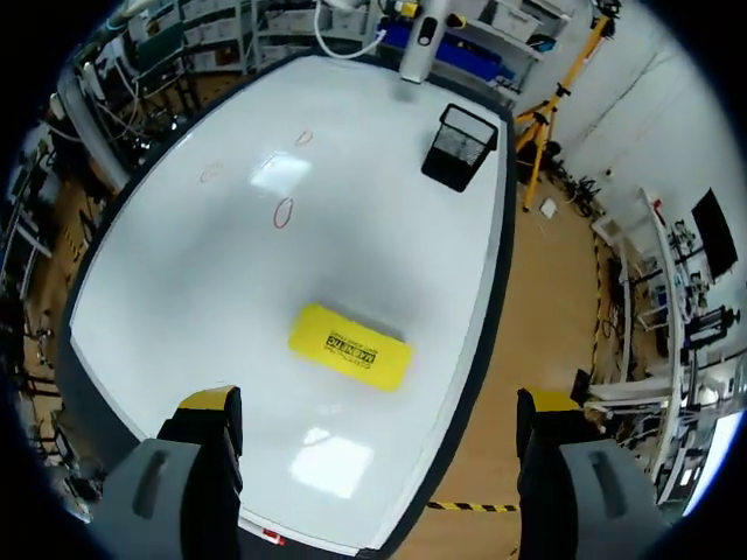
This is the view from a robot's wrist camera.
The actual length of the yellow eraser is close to 10.8 cm.
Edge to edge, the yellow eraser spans 4.5 cm.
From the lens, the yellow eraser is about 21.1 cm away.
